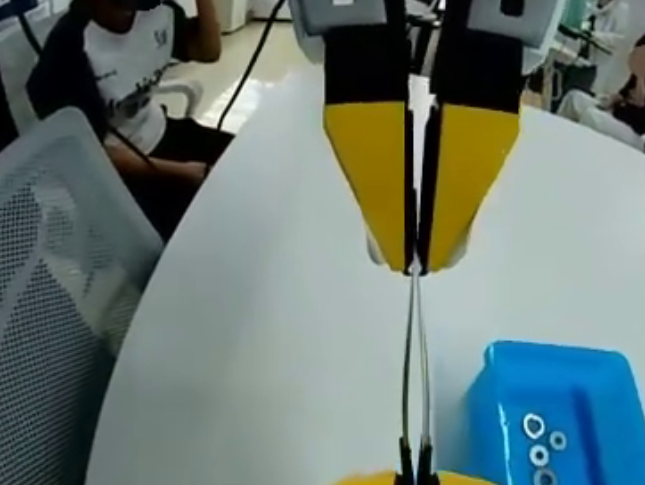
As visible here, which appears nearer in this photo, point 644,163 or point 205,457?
point 205,457

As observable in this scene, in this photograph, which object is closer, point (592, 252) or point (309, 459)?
point (309, 459)

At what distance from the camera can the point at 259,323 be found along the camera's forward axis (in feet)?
0.899

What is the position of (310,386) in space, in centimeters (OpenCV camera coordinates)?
(-1.1, 9.4, 24.0)

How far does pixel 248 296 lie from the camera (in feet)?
0.956

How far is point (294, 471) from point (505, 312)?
0.704 ft

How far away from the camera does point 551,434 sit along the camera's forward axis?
0.204 meters

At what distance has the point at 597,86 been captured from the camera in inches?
71.22

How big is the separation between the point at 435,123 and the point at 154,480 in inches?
9.49

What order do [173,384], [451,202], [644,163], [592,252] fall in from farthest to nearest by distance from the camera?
[644,163] > [592,252] > [173,384] > [451,202]

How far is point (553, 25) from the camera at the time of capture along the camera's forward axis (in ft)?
0.260

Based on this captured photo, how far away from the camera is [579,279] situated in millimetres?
326

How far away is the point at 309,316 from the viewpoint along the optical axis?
280mm

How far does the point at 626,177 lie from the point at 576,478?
60.8 centimetres

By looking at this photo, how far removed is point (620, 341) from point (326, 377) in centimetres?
28.2

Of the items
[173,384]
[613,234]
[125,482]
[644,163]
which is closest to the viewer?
[125,482]

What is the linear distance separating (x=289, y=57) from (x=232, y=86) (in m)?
0.751

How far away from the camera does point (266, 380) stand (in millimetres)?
241

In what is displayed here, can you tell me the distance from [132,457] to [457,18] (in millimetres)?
273

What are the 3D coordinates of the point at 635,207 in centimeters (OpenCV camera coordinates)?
(49.2, -7.9, 45.6)

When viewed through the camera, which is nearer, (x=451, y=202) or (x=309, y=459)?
(x=451, y=202)

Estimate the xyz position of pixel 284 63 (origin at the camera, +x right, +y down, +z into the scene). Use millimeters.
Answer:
(-382, -1436, 2809)

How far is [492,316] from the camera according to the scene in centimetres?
28.6
